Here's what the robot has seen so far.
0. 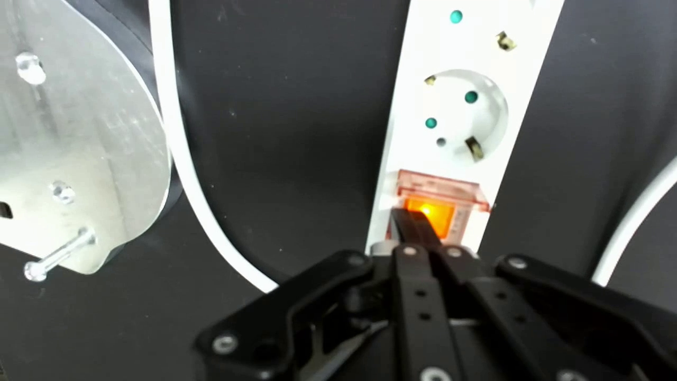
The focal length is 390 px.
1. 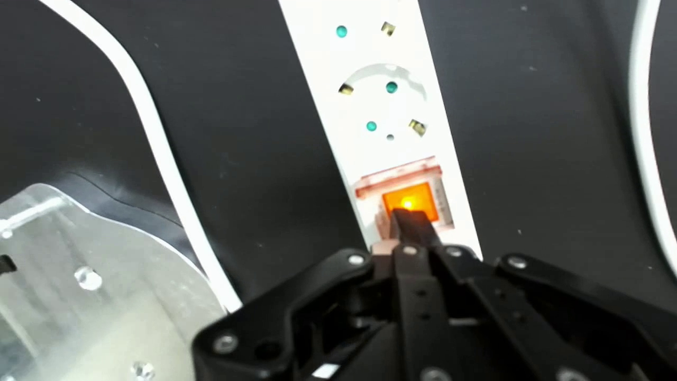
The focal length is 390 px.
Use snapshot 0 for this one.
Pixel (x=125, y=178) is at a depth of 0.21 meters.
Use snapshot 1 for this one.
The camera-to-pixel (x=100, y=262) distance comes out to 0.22 meters.
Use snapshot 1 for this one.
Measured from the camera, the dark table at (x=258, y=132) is 0.21 meters away.
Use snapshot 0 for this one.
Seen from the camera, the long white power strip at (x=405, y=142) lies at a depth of 0.18 meters.
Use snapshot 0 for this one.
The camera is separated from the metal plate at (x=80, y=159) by 0.21 meters.
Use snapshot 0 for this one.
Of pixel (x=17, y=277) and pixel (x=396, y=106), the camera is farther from pixel (x=17, y=277).
